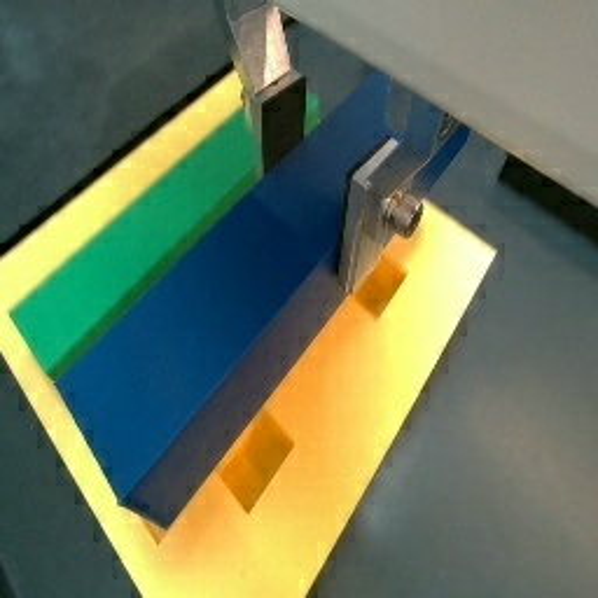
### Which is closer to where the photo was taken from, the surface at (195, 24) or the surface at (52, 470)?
surface at (52, 470)

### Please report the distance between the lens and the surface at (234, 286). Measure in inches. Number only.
4.6

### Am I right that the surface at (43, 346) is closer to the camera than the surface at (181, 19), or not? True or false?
true

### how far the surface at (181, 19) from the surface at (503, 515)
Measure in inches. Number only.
16.1

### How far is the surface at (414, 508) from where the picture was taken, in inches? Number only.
8.5

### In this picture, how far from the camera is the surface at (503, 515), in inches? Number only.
8.4

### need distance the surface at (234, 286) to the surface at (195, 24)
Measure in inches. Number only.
13.1

